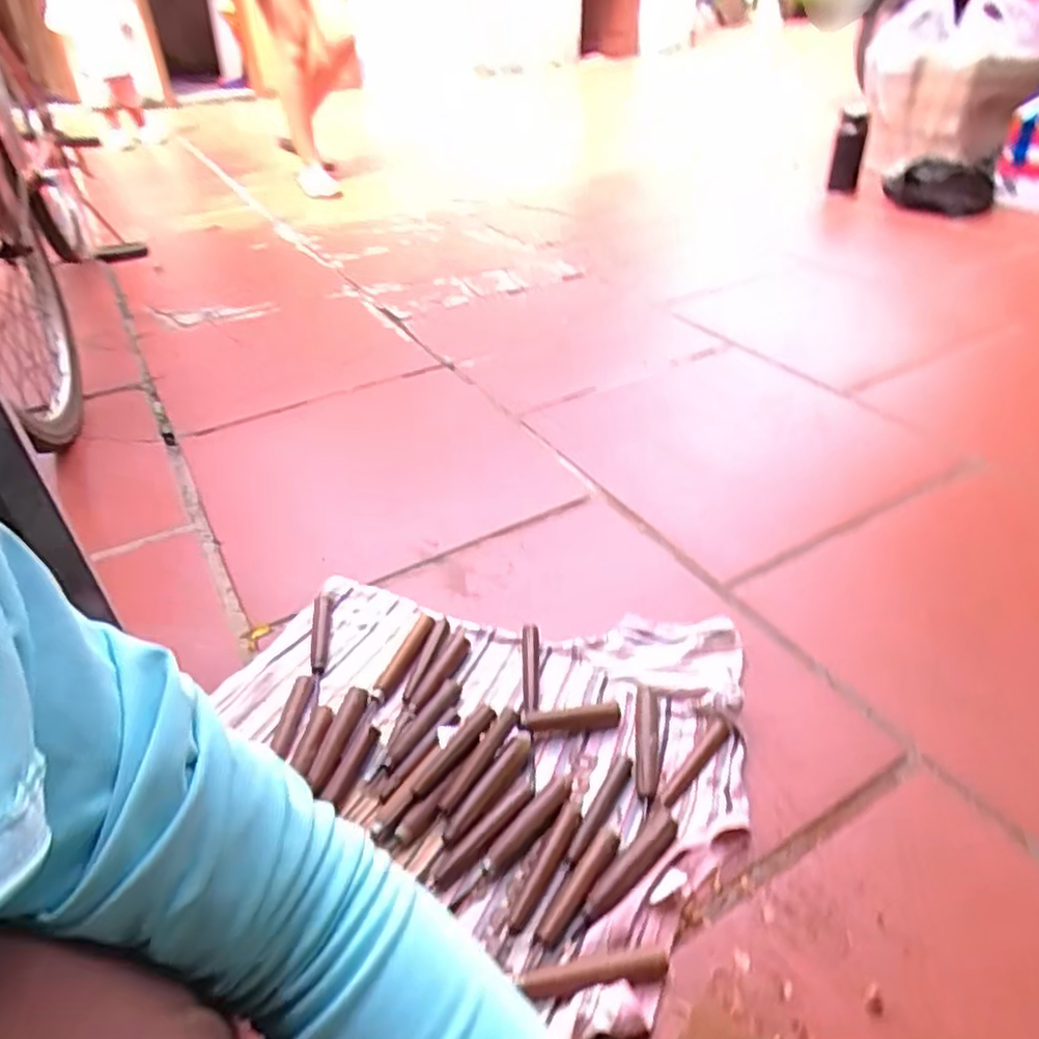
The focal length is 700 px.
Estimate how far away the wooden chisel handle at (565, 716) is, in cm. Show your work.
Edges: (521, 725), (621, 714)
Physical span ≈ 9.8 cm
Apparent span = √((621 - 521)² + (725 - 714)²) = 101 px
Distance from the camera = focal length · physical span / apparent span = 700 · 9.8 / 101 = 67.9 cm
